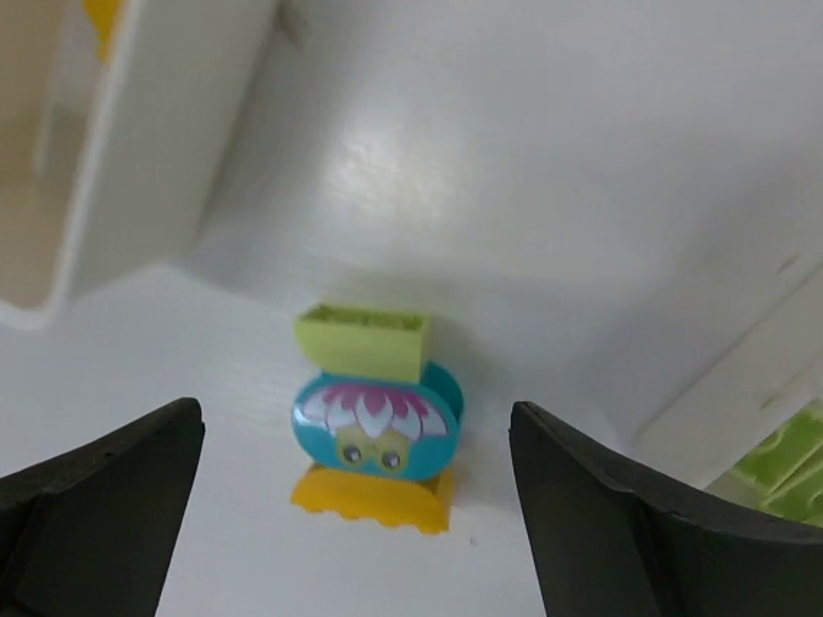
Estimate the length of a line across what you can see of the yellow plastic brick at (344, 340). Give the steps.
Actual size ≈ 4.8 cm
Opposite edges: (297, 336), (427, 349)
Size in the image = √((427 - 297)² + (349 - 336)²) = 131 px
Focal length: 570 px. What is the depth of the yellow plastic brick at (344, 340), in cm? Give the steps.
Depth = focal length × actual size / size in the image = 570 × 4.8 / 131 = 20.9 cm
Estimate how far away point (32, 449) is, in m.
0.29
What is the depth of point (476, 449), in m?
0.24
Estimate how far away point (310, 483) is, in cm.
22.2
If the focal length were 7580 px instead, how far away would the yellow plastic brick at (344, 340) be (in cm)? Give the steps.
Depth = focal length × actual size / size in the image = 7580 × 4.8 / 131 = 277.7 cm
